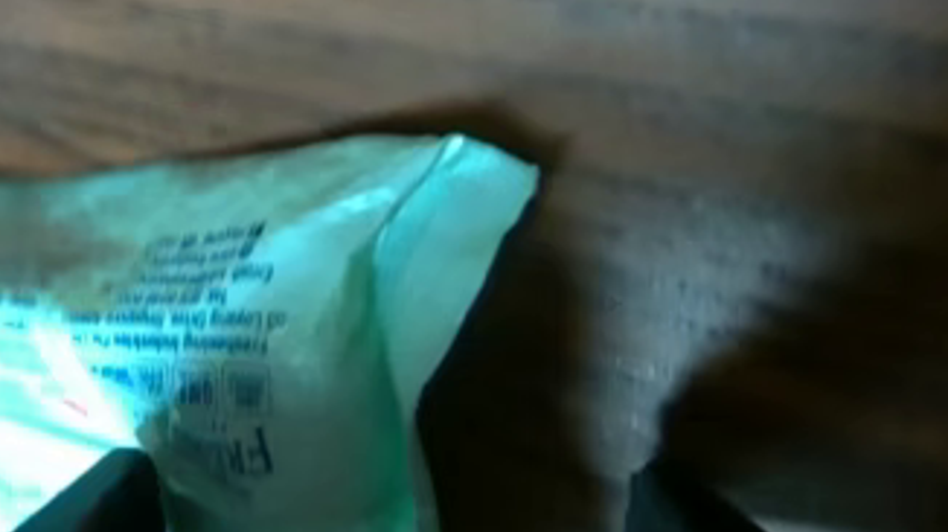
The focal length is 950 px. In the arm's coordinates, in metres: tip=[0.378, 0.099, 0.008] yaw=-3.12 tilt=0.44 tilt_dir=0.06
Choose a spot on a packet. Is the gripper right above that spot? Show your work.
Packet: at (196, 309)
Spot straight below the gripper: (407, 493)
Gap right in the image ≈ -0.024 m
Gap up in the image ≈ 0.017 m
Image right, in the arm's axes = (cos(yaw), sin(yaw)) = (cos(-3.12), sin(-3.12)) = (-1.000, -0.022)
Image up, in the arm's axes = (-sin(yaw), cos(yaw)) = (0.022, -1.000)
Move = gap right * image right + gap up * image up = -0.024 * (-1.000, -0.022) + 0.017 * (0.022, -1.000) = (0.024, -0.016) m
New position = tip + move = (0.378, 0.099) + (0.024, -0.016) = (0.402, 0.083) m
Distance to move = sqrt(0.024^2 + (-0.016)^2) = 0.029 m
Lined up (within 0.02 m)? 0.029 >= 0.02, so no
